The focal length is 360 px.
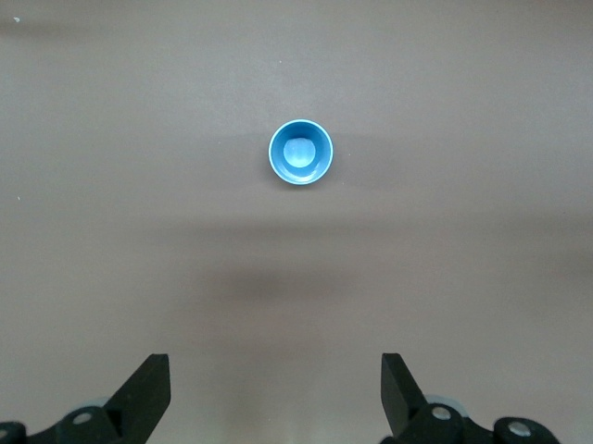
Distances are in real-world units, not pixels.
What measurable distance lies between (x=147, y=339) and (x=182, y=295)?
0.097 meters

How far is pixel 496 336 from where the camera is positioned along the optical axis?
0.611 metres

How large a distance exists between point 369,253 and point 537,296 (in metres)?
0.302

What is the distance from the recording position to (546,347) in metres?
0.619

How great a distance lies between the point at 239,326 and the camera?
58.8cm

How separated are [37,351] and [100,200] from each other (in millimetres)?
283

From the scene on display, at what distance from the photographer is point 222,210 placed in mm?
548

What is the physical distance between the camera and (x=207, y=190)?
0.540 meters

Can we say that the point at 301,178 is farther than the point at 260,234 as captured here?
No

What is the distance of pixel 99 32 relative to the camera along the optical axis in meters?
0.485

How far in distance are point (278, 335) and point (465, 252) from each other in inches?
13.13

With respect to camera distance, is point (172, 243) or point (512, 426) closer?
point (512, 426)

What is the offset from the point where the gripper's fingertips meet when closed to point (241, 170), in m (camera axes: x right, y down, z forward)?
(-0.076, -0.145, 0.372)

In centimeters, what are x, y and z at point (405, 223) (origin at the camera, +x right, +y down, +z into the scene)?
(16.6, -0.4, 56.4)

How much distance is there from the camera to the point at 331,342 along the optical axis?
0.600 metres

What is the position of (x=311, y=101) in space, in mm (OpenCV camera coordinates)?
(18, -181, 519)

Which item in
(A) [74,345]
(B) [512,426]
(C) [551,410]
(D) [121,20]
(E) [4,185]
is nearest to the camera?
(B) [512,426]

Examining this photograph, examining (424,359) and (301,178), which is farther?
(424,359)

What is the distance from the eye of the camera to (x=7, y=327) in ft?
1.882

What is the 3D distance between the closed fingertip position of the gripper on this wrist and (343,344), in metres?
0.466

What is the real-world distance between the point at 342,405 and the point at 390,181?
1.304ft

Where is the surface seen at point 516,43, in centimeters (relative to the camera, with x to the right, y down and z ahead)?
(31.2, -26.2, 51.1)

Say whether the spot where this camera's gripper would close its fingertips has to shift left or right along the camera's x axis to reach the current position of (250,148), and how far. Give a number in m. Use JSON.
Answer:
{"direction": "left", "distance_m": 0.062}

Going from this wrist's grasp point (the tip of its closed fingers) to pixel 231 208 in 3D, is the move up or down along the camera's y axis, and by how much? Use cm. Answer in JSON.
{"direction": "up", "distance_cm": 8.9}

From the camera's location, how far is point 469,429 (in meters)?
0.101

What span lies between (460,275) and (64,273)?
634 millimetres

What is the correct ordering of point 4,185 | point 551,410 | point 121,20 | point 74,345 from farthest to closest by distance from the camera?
point 551,410 → point 74,345 → point 4,185 → point 121,20
